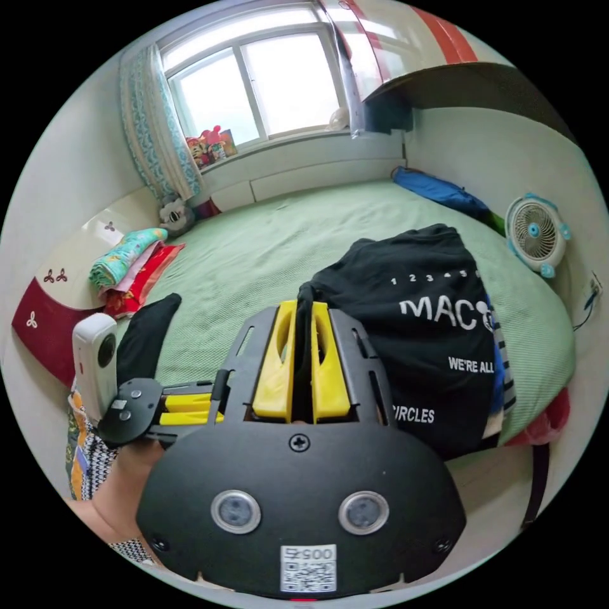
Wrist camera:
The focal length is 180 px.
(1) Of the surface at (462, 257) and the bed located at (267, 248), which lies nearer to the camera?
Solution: the surface at (462, 257)
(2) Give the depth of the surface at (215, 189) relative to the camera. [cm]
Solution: 117.3 cm
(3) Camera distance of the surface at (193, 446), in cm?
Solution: 4.0 cm
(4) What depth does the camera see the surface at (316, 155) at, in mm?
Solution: 1046 mm
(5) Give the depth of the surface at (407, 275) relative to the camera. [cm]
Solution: 23.4 cm
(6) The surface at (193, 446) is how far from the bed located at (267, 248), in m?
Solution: 0.683 m
